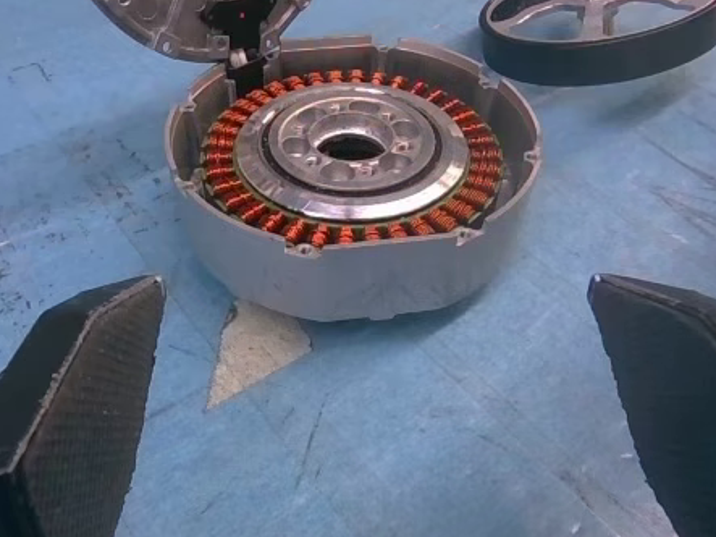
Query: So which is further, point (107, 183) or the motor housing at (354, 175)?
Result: point (107, 183)
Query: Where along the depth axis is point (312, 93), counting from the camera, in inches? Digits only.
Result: 7.3
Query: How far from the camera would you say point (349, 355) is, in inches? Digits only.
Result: 6.1
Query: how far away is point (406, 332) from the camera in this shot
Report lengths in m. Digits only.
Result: 0.159
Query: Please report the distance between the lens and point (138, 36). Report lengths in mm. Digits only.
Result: 166
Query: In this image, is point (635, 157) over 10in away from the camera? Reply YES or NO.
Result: NO.
